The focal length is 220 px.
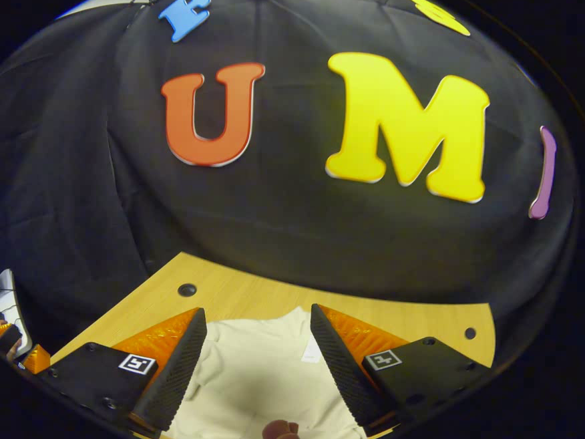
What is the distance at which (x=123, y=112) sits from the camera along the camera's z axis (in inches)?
16.91

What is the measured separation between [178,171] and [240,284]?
0.395 metres

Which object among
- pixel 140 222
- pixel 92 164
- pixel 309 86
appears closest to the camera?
pixel 309 86

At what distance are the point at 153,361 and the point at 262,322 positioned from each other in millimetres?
417

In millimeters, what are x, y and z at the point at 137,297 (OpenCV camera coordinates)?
(-408, 246, 432)

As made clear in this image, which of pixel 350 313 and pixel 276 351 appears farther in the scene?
pixel 350 313

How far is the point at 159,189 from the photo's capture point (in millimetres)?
546

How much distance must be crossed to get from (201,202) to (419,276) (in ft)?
2.058

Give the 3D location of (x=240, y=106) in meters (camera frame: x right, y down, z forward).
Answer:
(-0.103, -0.282, 0.399)

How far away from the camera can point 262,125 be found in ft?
1.350

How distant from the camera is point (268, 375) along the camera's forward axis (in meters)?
0.303

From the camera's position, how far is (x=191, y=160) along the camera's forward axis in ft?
1.584

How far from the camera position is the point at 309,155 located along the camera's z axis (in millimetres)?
422

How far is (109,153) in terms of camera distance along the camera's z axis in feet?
1.604

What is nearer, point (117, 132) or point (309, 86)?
point (309, 86)

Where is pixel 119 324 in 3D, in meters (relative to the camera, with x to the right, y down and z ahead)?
(-0.404, 0.300, 0.331)

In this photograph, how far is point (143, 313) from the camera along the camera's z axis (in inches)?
15.27

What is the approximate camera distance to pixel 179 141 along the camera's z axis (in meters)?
0.466

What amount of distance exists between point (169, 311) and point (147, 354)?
45.6 centimetres

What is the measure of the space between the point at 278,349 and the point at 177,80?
0.767m

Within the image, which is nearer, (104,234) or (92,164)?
(92,164)

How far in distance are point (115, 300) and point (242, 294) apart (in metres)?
0.673

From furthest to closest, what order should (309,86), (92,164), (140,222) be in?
(140,222) > (92,164) > (309,86)
